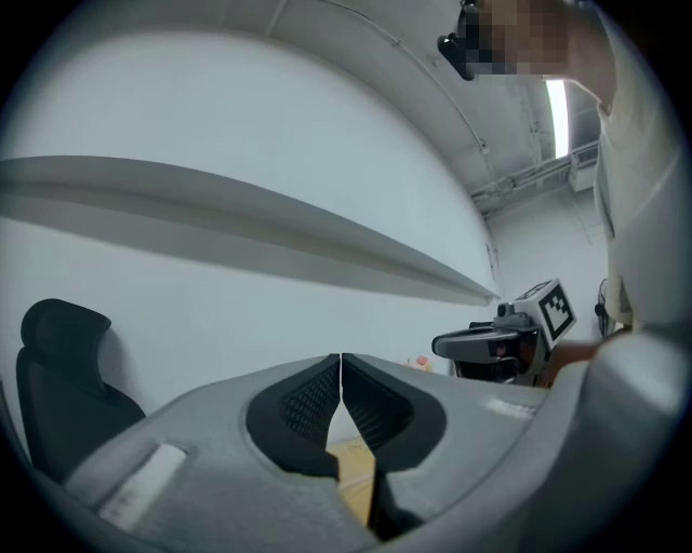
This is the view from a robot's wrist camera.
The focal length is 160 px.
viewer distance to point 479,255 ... 147.6 centimetres
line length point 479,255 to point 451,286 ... 75.0 centimetres
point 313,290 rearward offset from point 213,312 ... 17.0 centimetres
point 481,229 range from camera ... 208.2 centimetres
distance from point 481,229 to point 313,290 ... 284.6 centimetres
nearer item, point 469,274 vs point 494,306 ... point 469,274
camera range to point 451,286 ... 116.9 centimetres
